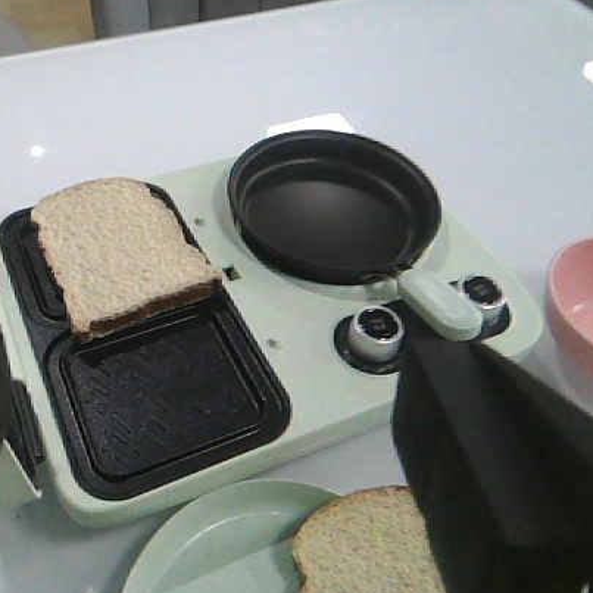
Query: Could you tell me whether the bread @ (125, 265) would fit into a gap 6 inches wide? (yes/no)
Result: Yes.
